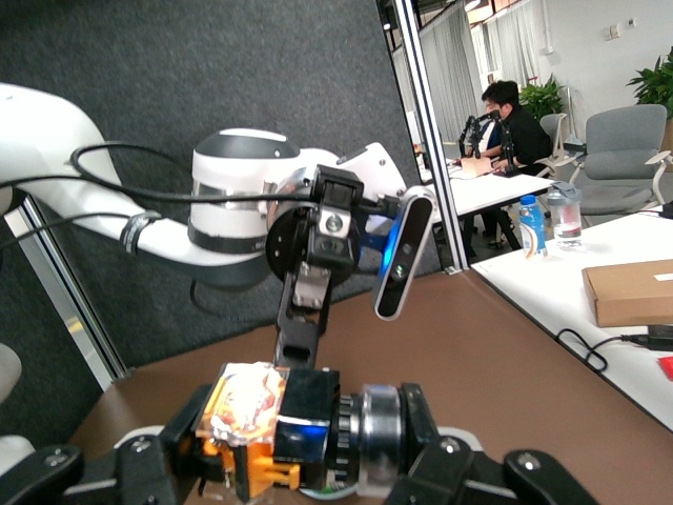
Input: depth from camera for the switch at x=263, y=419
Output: The switch at x=263, y=419 sits about 12.5 centimeters away.
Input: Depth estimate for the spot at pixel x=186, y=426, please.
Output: Around 12.3 centimeters.
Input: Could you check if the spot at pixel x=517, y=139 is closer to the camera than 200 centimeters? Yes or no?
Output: no
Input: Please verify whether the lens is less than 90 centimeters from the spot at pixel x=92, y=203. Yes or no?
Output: yes
